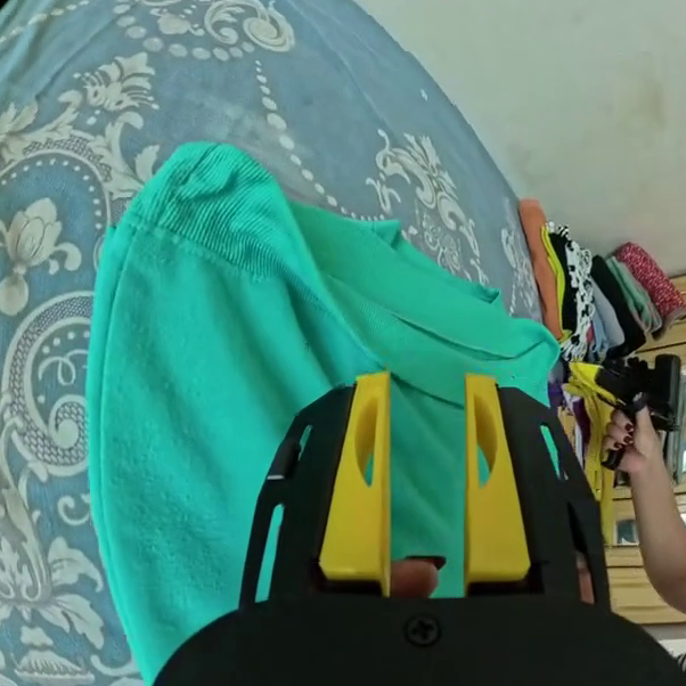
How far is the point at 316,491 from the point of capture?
0.252 ft

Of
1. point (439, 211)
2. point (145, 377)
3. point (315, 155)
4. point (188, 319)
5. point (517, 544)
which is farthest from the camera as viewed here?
point (439, 211)

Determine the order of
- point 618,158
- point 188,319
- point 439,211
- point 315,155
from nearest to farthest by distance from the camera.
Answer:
point 188,319
point 315,155
point 439,211
point 618,158

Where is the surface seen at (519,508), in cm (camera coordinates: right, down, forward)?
(4.0, 3.9, 6.1)

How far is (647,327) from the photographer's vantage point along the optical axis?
0.872 metres

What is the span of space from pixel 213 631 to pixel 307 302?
0.624 ft

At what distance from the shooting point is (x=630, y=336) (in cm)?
91.9

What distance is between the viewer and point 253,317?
0.626 feet

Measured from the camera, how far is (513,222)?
0.765 meters

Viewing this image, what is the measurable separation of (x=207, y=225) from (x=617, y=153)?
1143mm

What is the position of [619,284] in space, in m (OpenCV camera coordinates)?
(1.071, -0.281, 0.947)

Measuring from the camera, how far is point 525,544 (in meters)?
0.053

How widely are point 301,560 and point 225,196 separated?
0.188 meters

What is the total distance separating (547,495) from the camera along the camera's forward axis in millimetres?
61

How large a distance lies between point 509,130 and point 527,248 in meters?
0.354

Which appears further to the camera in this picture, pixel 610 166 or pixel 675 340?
pixel 675 340

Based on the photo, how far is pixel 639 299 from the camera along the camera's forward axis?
2.890 ft

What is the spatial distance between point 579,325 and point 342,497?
0.861 metres

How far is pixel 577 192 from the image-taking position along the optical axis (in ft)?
2.817

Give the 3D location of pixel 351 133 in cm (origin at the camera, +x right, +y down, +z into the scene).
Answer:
(-0.2, -24.5, 34.0)

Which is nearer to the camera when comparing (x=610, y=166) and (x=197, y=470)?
(x=197, y=470)

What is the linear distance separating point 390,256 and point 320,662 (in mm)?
296

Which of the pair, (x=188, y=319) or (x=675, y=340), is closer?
(x=188, y=319)
